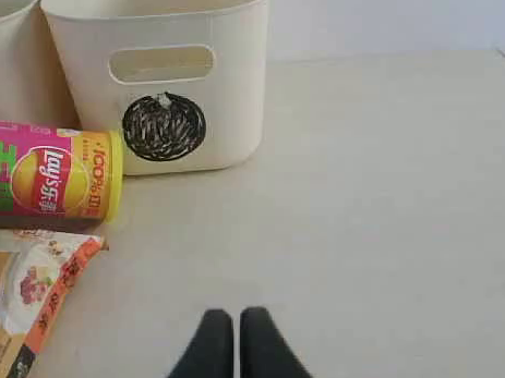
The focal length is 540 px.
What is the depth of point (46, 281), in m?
0.310
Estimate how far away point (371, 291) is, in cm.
35.6
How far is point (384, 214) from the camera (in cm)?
41.8
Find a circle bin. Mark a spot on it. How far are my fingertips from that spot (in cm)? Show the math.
Where the fingertips would meet: pixel (235, 345), depth ≈ 12.0 cm
Circle bin: pixel (160, 44), depth ≈ 39.0 cm
Forward = object depth − fingertip depth = 39.0 − 12.0 = 27.0 cm
Right of the fingertips ≈ -5.5 cm
Down from the fingertips ≈ -14.7 cm
Straight-line distance = √(forward² + right² + down²) = √(27.0² + (-5.5)² + (-14.7)²) = 31.2 cm
